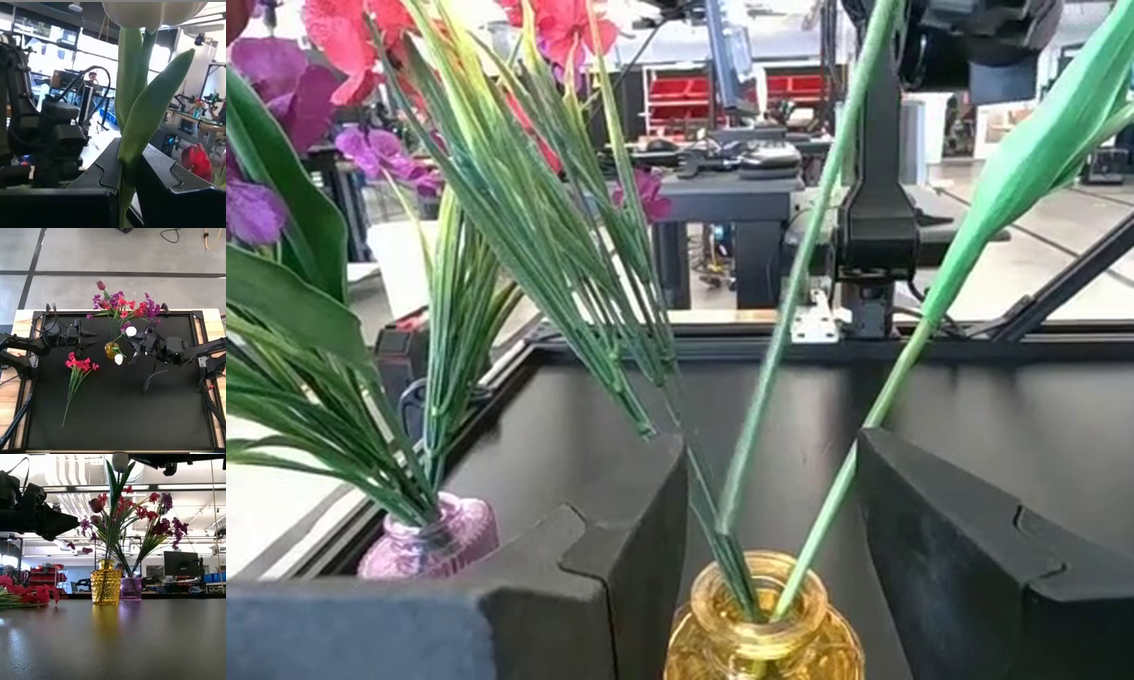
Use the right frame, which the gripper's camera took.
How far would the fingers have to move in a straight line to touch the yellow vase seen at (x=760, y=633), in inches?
About 4.3 inches.
